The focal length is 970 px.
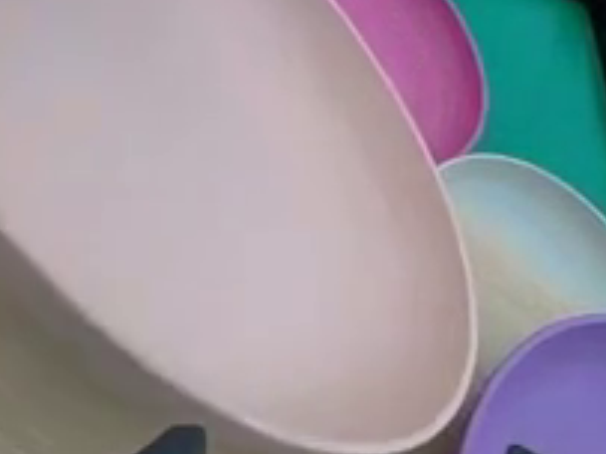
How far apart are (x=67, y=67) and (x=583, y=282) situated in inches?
15.67

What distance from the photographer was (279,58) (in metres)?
0.305

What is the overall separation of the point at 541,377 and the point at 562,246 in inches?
11.96

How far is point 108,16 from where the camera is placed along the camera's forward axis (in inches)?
10.69

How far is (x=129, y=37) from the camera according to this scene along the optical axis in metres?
0.274

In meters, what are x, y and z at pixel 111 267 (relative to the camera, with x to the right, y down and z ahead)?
(-0.046, 0.010, 0.230)

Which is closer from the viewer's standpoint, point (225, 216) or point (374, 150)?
point (225, 216)

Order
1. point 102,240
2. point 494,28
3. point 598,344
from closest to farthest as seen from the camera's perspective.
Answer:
point 102,240, point 598,344, point 494,28

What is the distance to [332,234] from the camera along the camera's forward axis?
0.929 ft

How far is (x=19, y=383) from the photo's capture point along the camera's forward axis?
215 millimetres

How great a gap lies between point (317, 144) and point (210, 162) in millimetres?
42

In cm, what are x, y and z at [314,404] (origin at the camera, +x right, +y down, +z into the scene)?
(0.3, 4.4, 23.5)

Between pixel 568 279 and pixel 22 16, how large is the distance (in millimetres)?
407

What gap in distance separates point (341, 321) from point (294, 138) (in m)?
0.062

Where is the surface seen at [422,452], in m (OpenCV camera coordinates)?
(0.033, 0.063, 0.269)

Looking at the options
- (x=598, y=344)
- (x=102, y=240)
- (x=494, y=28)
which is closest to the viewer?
(x=102, y=240)

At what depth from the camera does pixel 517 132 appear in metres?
0.631

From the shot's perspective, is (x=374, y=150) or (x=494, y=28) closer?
(x=374, y=150)

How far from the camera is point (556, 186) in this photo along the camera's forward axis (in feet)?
1.897

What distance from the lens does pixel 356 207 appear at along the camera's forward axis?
293mm

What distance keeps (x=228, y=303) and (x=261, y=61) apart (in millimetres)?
89

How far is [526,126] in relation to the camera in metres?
0.641

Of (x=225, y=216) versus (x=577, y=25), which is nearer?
(x=225, y=216)
